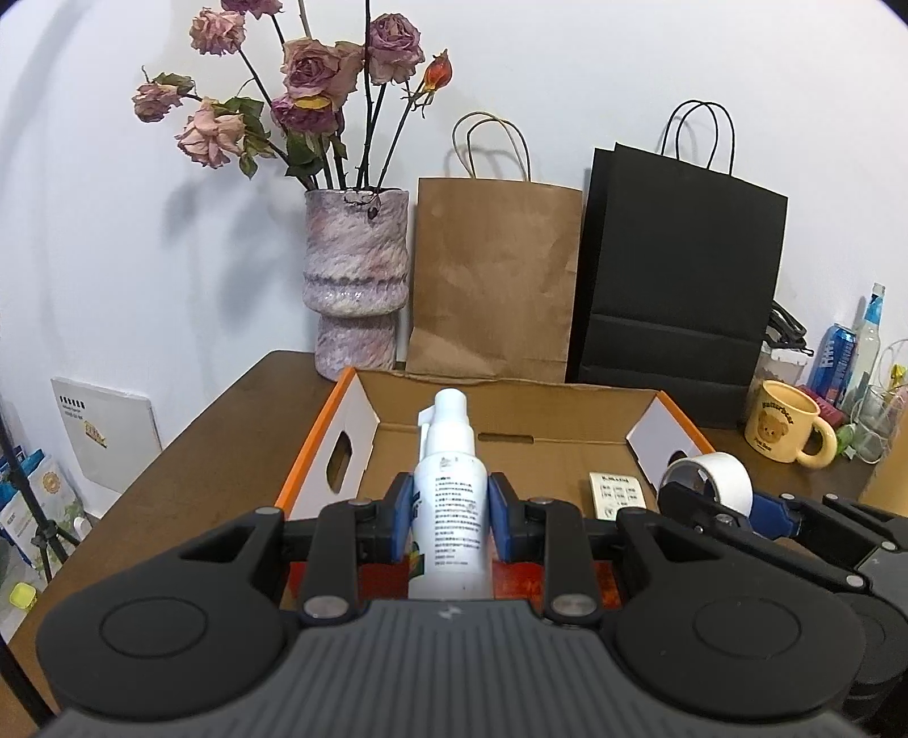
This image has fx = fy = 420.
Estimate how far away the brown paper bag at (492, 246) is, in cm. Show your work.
Physical size ≈ 20.3 cm
Edge pixels: (414, 240), (577, 253)
Size in the image = √((577 − 414)² + (253 − 240)²) = 164 px
Distance from the camera = focal length × physical size ÷ size in the image = 420 × 20.3 ÷ 164 = 52.0 cm
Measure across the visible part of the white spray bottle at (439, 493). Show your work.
Physical size ≈ 2.4 cm
Edge pixels: (413, 493), (487, 493)
Size in the image = 487 − 413 = 74 px
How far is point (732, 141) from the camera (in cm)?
43.9
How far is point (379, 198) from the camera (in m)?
0.420
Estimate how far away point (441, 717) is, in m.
0.038
